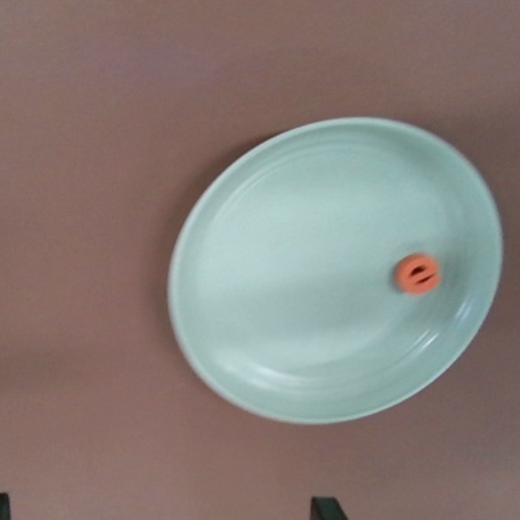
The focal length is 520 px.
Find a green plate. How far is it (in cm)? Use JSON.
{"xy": [302, 306], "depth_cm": 33.5}
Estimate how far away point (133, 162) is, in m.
0.294
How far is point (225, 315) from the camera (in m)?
0.334
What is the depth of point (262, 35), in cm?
26.5
